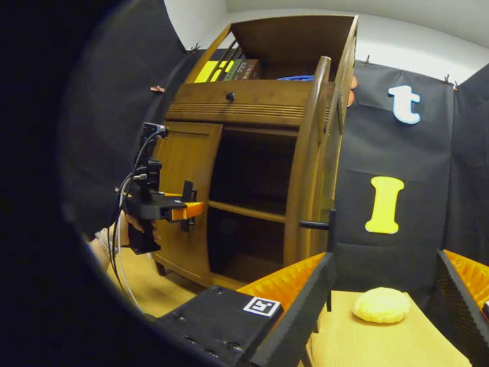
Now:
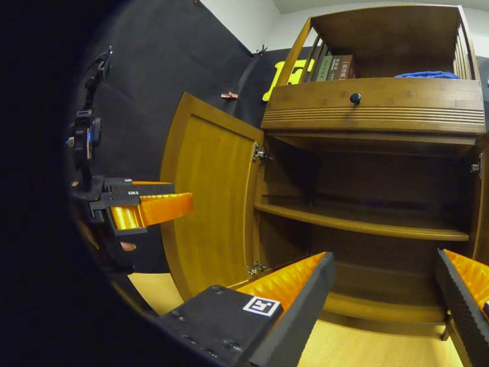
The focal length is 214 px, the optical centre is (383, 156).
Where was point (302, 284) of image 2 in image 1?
on the gripper
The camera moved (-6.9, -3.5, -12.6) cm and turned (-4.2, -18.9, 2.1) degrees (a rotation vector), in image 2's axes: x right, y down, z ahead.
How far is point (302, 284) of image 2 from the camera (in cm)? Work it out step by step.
Same point in image 1: it moves with the camera, so can't triangulate
Estimated depth ≈ 9.5 cm
